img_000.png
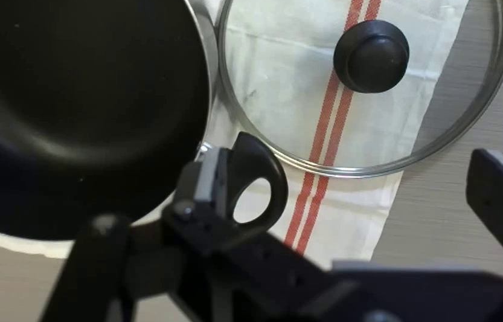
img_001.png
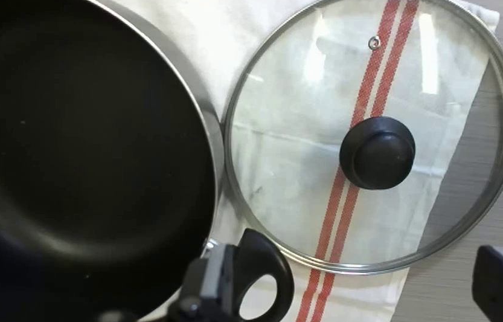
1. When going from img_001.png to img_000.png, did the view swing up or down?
down
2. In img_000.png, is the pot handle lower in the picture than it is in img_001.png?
no
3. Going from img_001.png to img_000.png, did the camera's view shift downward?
yes
